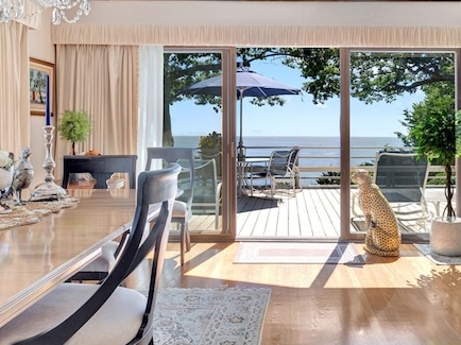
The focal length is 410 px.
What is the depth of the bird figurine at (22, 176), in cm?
180.7
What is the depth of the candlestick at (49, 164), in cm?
203.6
